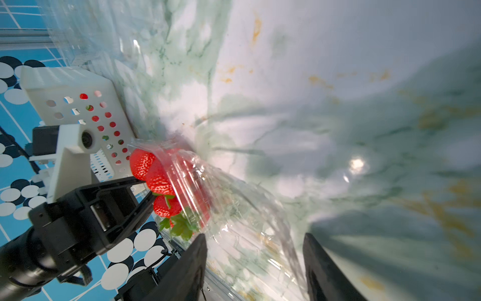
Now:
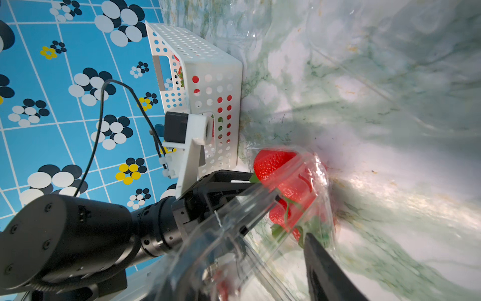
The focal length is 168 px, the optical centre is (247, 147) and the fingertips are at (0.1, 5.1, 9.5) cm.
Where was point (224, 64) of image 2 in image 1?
[85, 84]
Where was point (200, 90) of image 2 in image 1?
[62, 112]
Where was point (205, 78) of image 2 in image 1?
[64, 100]
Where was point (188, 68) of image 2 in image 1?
[33, 94]
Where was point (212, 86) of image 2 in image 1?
[78, 107]
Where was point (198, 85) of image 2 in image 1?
[57, 108]
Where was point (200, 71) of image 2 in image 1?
[53, 95]
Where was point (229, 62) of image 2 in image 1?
[91, 82]
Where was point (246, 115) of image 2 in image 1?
[133, 125]
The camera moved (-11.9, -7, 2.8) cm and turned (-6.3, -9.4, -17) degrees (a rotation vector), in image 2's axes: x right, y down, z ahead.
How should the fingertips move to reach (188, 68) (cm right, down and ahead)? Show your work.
Match in image 1: (33, 94)
Lens distortion: small
With the camera's turn undone = (33, 94) rotated by (6.3, 9.4, 17) degrees = (107, 33)
Shift in x = 107 - 188 = -81 px
Pixels from centre = 107 - 247 = -140 px
Depth = (focal length * move right - pixels from centre * move ahead) / shift = (168 * (-11.9) - (-140) * 2.8) / (-81) = (-1999.2 - (-392)) / (-81) = -1607.2 / (-81) = 19.8 cm
Right of the camera ≈ -7.1 cm
Down from the camera ≈ -8.8 cm
Offset = (right, down, depth) - fingertips = (-7.1, -8.8, 19.8) - (0.1, 5.1, 9.5) = (-7.2, -13.9, 10.3) cm
Is that point where the fingertips would close? no
